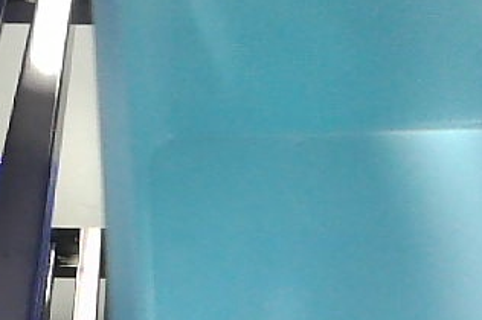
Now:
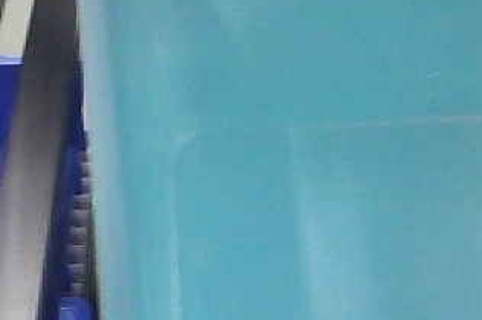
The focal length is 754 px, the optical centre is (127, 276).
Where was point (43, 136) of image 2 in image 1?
[19, 233]
